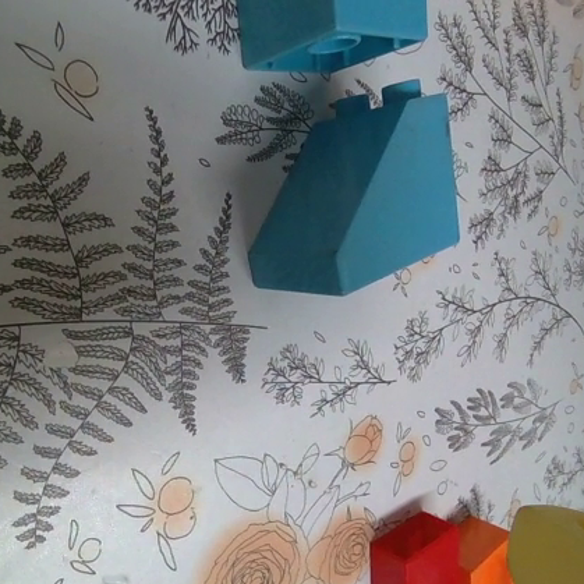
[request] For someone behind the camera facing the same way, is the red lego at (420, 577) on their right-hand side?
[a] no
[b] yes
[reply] [b] yes
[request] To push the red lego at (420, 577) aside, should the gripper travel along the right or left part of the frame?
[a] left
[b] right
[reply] [b] right
